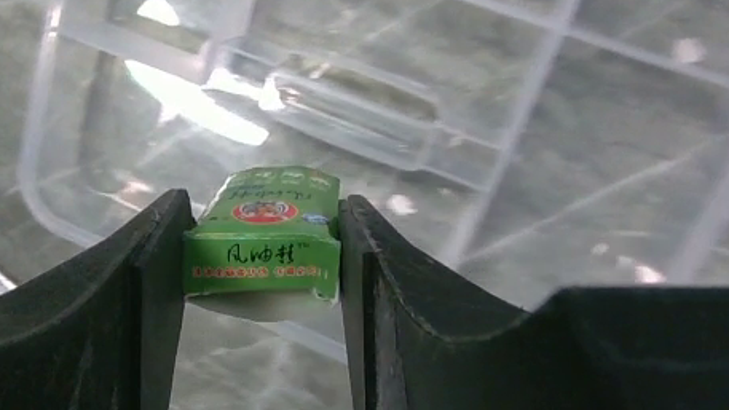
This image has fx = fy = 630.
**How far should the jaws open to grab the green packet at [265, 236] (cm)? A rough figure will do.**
3 cm.

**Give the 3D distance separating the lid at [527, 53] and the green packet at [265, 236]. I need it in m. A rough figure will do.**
0.11 m.

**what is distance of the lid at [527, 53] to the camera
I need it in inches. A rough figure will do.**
7 in.

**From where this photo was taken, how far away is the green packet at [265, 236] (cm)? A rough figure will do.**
12 cm.

